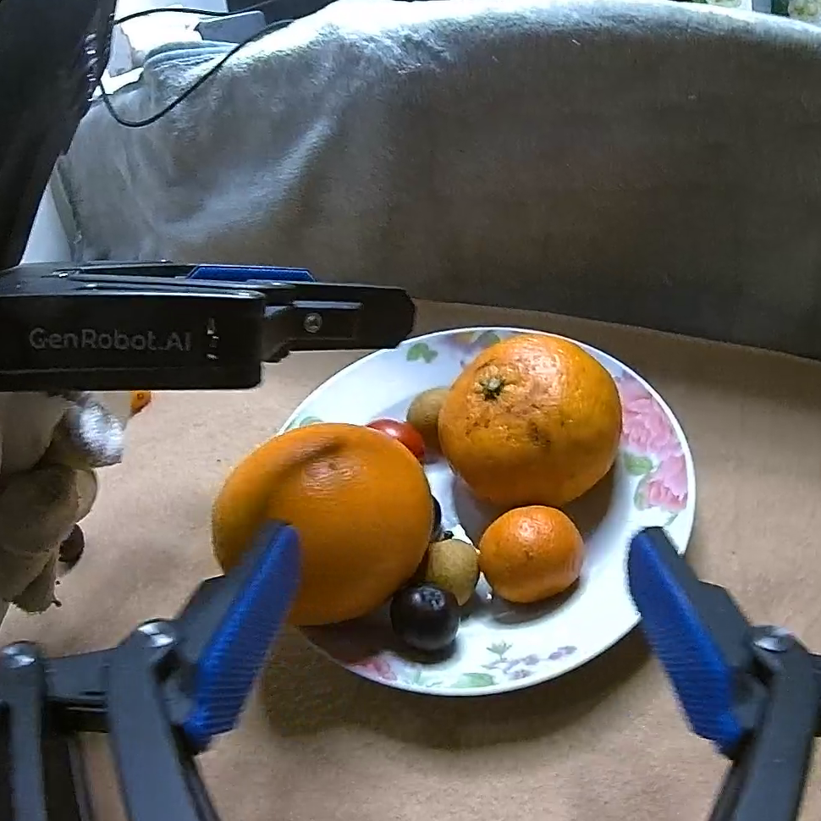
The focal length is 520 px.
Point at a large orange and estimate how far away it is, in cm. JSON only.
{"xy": [349, 487], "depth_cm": 14.4}
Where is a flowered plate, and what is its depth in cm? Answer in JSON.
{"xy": [509, 648], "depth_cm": 15.4}
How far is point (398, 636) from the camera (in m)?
0.16
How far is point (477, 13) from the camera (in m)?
0.20
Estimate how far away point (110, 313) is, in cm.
8.5
